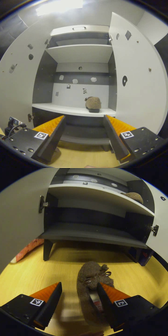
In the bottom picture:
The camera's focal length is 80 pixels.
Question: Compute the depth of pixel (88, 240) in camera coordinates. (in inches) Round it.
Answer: 8

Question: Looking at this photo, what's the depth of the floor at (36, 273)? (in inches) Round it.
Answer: 8

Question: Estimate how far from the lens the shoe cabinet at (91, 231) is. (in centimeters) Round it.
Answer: 29

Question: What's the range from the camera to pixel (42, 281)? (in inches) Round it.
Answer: 7

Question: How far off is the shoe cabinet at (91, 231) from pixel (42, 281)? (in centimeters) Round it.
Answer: 27

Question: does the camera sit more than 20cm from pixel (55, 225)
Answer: yes

